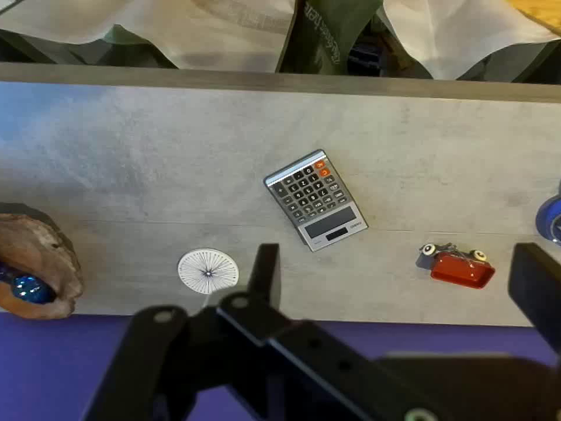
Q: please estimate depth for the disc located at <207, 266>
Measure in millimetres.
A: 734
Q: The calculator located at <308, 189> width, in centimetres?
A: 10.2
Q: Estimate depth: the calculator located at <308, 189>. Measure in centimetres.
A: 63.5
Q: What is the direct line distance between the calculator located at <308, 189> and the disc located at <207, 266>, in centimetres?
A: 23.8
